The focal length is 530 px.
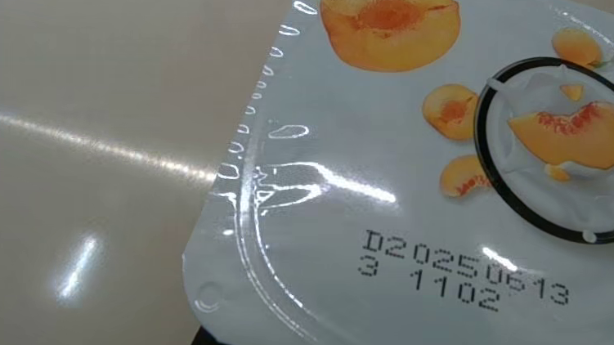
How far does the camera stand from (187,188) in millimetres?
181

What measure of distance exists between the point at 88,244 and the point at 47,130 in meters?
0.048

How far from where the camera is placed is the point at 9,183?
191mm

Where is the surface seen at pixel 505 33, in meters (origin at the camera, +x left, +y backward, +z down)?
(-0.040, -0.103, -0.028)

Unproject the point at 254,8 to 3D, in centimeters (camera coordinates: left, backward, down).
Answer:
(1.9, -20.8, -6.3)

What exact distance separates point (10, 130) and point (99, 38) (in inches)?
1.80

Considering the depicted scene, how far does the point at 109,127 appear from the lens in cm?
19.5

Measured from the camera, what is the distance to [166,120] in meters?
0.193

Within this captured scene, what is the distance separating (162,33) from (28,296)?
102mm

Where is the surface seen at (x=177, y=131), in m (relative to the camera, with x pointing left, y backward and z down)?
(0.044, -0.190, -0.014)

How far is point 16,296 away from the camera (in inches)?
6.88

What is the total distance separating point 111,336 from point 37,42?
118mm

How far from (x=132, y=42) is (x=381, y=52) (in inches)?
5.24

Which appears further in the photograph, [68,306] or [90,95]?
[90,95]

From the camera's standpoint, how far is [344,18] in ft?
0.354

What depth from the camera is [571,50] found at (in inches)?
3.93

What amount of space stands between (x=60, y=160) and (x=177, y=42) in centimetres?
5.8

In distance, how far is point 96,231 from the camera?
18.0cm

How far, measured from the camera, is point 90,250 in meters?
0.178
